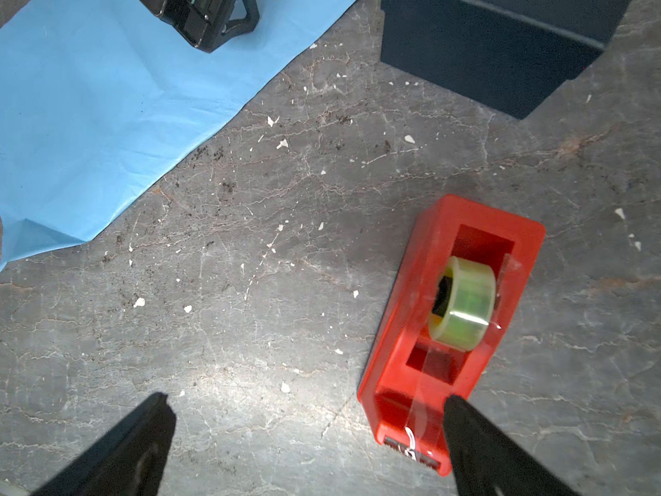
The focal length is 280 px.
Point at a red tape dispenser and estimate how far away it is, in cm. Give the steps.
Position in the image: (451, 335)
Edge pixels: (393, 447), (489, 207)
Apparent size = √((489 − 393)² + (447 − 207)²) = 258 px
True size ≈ 14.2 cm
Distance from the camera = focal length × true size / apparent size = 280 × 14.2 / 258 = 15.4 cm
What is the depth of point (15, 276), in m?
0.30
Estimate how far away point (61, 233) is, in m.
0.29
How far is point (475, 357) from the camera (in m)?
0.16
